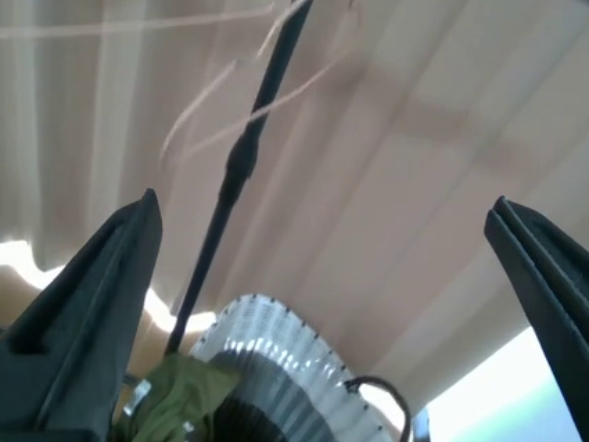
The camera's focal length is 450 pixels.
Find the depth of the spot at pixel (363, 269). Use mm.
1133 millimeters.

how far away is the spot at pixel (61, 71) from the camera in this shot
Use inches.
32.5 inches.

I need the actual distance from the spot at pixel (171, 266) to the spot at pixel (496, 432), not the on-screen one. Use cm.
84.8 centimeters.

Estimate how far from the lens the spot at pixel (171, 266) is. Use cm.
114.9 centimeters.

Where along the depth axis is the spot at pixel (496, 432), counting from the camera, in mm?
954 millimeters.

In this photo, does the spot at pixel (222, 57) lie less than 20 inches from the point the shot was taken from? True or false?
False.

